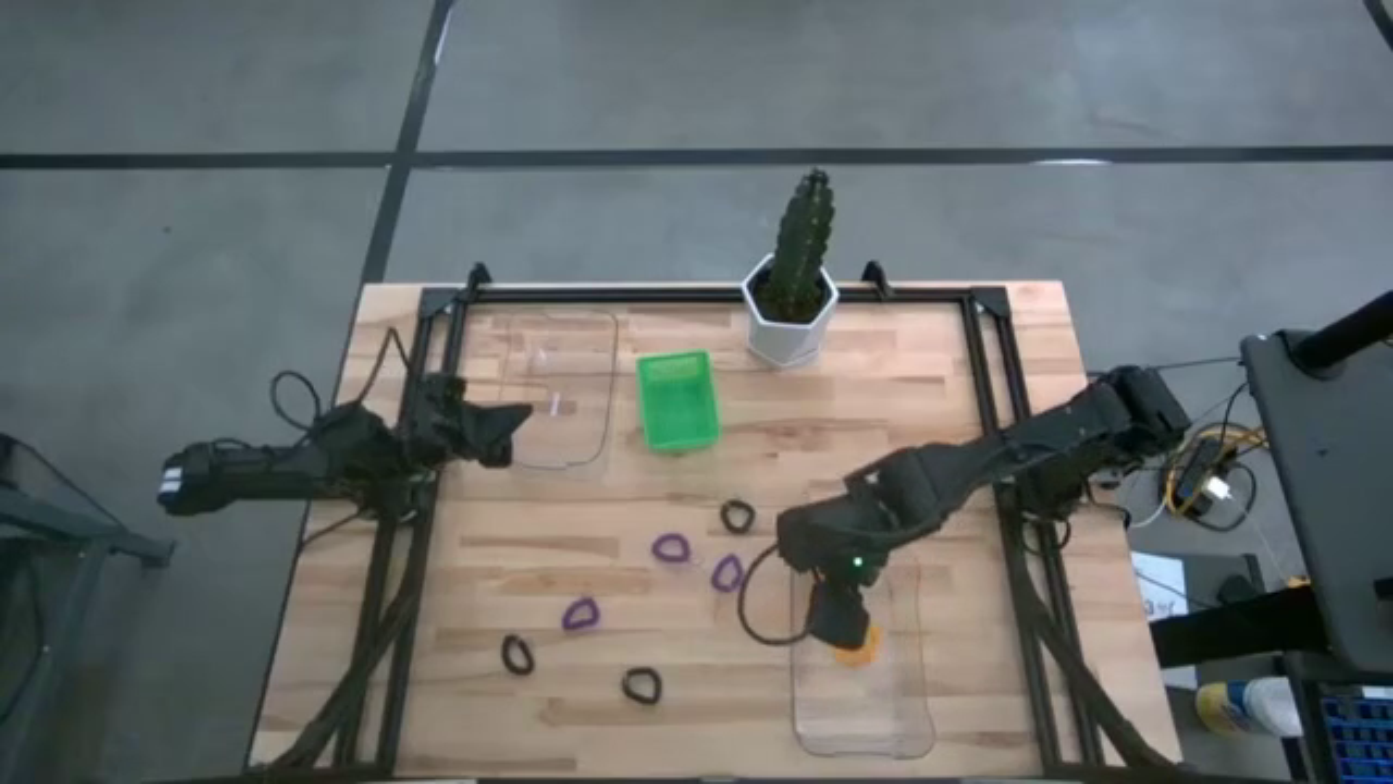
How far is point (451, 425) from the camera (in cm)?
79.2
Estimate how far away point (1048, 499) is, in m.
0.880
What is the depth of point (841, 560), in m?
0.742
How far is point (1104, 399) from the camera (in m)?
0.626
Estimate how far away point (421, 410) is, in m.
0.757
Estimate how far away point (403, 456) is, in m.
0.821
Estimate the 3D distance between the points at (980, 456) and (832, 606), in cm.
22.1
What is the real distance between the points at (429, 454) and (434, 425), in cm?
8.6
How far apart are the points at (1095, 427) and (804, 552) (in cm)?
28.6
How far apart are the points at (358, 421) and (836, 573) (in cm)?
54.9
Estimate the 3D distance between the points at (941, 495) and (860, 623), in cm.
17.8
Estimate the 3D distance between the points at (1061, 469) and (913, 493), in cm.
32.4
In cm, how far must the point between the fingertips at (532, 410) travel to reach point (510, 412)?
2.6
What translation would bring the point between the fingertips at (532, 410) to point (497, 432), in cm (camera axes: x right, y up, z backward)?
-3.6, -2.5, 2.0
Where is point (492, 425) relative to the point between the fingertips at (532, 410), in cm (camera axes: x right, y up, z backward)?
-4.3, -1.8, 1.4
